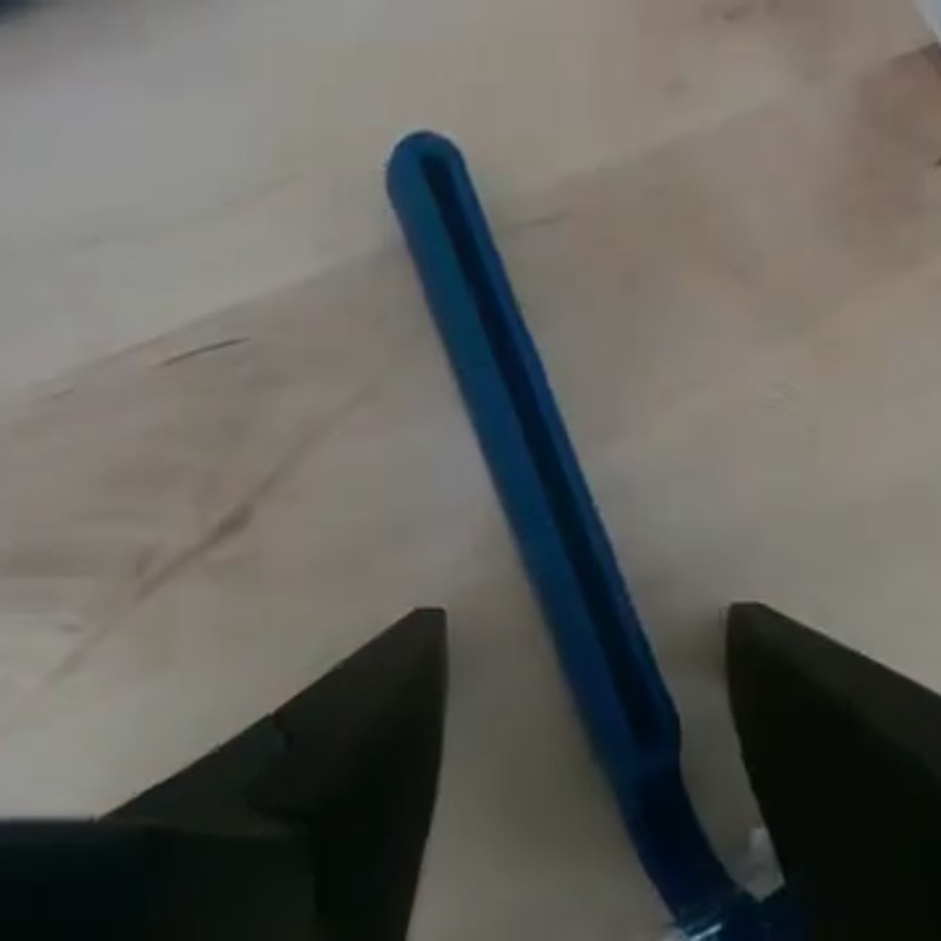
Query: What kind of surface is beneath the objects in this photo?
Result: A light wooden surface
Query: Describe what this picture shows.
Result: A blue, grooved handle with a bent neck lies on a pale wooden surface, with two dark gripper fingers on either side of its lower end.
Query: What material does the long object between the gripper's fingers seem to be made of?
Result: Plastic
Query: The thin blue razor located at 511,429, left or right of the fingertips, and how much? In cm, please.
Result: left: 1.1
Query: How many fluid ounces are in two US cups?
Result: 16 fluid ounces
